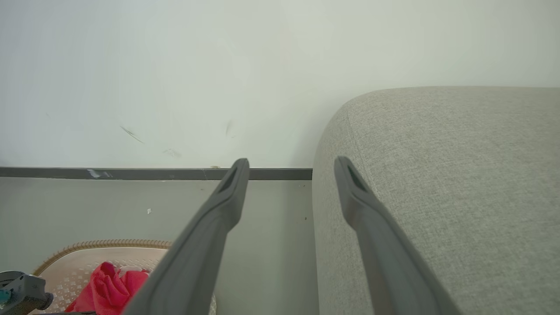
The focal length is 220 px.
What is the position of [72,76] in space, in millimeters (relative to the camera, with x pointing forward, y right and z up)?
(447, -446, 169)

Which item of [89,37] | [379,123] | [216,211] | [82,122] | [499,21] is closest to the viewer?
[216,211]

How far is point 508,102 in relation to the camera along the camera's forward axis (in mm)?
233

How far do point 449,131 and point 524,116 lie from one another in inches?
3.31

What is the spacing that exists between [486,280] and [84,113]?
2.403ft

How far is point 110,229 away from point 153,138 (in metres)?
0.255

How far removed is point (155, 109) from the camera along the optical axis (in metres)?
0.495

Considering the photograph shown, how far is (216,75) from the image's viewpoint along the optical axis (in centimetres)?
43.0

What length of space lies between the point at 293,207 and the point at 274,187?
0.085 metres

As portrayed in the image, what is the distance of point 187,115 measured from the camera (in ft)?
1.641

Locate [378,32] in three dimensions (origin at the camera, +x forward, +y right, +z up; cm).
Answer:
(35.7, 16.4, 20.4)

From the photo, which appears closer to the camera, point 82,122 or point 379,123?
point 379,123

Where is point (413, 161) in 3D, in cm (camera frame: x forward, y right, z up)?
(18.8, 11.6, -0.6)

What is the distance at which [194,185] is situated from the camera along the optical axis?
2.092 ft

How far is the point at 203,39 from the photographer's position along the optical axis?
384mm

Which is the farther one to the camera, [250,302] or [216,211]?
[250,302]

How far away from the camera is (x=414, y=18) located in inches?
13.33

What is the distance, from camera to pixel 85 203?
60.0 centimetres

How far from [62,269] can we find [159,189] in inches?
12.06

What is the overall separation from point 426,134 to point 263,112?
33.9cm

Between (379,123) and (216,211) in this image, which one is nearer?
(216,211)

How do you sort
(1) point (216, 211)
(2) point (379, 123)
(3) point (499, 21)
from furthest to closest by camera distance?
(3) point (499, 21)
(2) point (379, 123)
(1) point (216, 211)

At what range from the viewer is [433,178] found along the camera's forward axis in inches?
6.71
